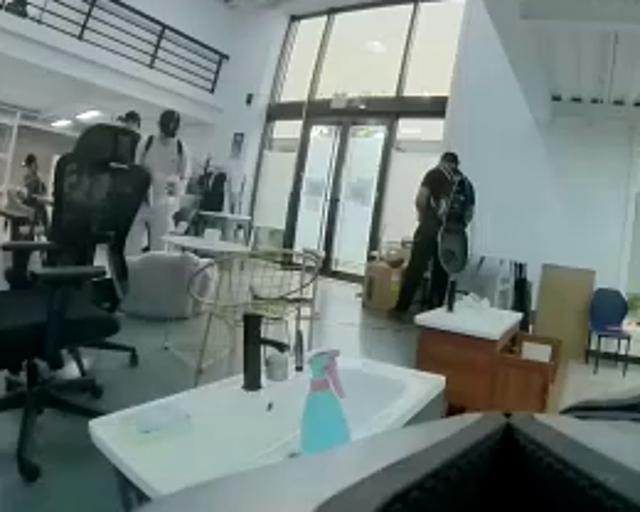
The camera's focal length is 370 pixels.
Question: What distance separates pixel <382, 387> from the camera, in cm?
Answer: 92.4 cm

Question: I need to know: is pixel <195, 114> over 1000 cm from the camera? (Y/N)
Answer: N

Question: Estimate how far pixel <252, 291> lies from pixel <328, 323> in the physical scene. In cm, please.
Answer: 108.6 cm

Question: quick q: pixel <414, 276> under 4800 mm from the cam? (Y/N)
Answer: Y

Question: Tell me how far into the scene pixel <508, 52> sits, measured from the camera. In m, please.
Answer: 2.277 m

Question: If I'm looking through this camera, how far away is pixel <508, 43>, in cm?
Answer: 216.3 cm

